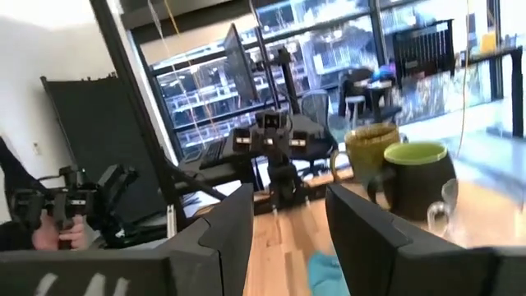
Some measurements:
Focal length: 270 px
Sideways adjustment for the mugs seen at (x=415, y=177)?
[A] 0.191 metres right
[B] 0.191 metres left
Answer: A
After going 0.3 metres forward, am I still short of the mugs seen at (x=415, y=177)?
[A] Yes
[B] No
Answer: B
